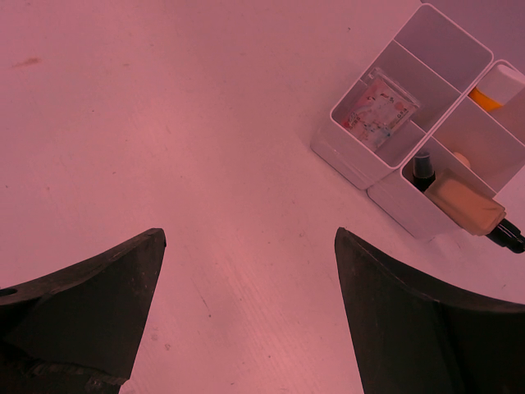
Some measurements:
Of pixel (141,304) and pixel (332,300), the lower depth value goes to pixel (141,304).
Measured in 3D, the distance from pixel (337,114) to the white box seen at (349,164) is 2.4 in.
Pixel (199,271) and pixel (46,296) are 10.6 in apart.
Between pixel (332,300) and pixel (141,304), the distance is 10.6 in.
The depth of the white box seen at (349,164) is 14.9 in.
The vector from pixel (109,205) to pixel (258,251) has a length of 6.5 in.
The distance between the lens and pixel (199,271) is 13.2 in.
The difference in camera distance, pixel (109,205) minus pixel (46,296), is 10.5 in.
